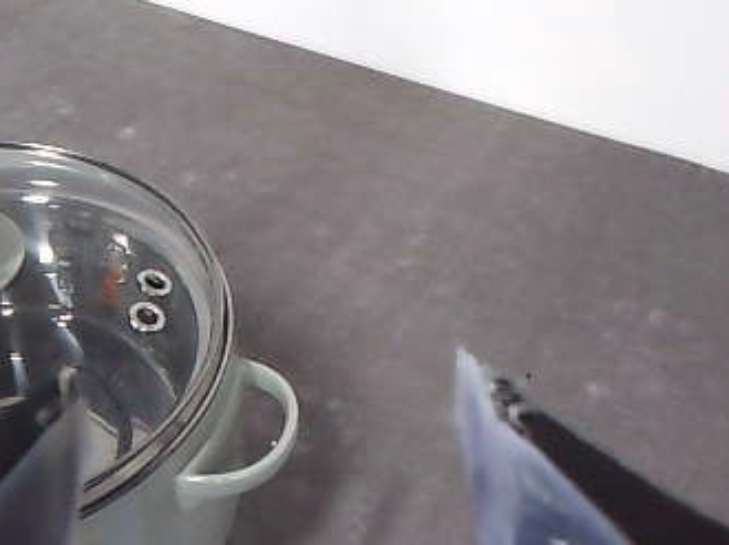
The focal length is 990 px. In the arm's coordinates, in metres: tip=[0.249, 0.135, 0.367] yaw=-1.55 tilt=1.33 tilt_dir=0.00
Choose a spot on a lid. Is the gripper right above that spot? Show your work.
Lid: pixel (29, 310)
Spot straight below the gripper: below the picture
Gap right in the picture ≈ -0.111 m
Gap up in the picture ≈ 0.306 m
Picture right, in the arm's axes = (cos(yaw), sin(yaw)) = (cos(-1.55), sin(-1.55)) = (0.021, -1.000)
Picture up, in the arm's axes = (-sin(yaw), cos(yaw)) = (1.000, 0.021)
Move = gap right × picture right + gap up × picture up = -0.111 × (0.021, -1.000) + 0.306 × (1.000, 0.021) = (0.304, 0.117) m
Goal = tip + move = (0.249, 0.135) + (0.304, 0.117) = (0.553, 0.252) m
Distance to move = √(0.304² + 0.117²) = 0.326 m
Lined up (within 0.02 m)? 0.326 ≥ 0.02, so no
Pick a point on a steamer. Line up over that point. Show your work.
Steamer: pixel (184, 528)
Spot straight below the gripper: below the picture
Gap right in the picture ≈ -0.018 m
Gap up in the picture ≈ 0.171 m
Picture right, in the arm's axes = (cos(yaw), sin(yaw)) = (cos(-1.55), sin(-1.55)) = (0.021, -1.000)
Picture up, in the arm's axes = (-sin(yaw), cos(yaw)) = (1.000, 0.021)
Move = gap right × picture right + gap up × picture up = -0.018 × (0.021, -1.000) + 0.171 × (1.000, 0.021) = (0.171, 0.022) m
Goal = tip + move = (0.249, 0.135) + (0.171, 0.022) = (0.420, 0.157) m
Distance to move = √(0.171² + 0.022²) = 0.172 m
Already lined up (within 0.02 m)? 0.172 ≥ 0.02, so no
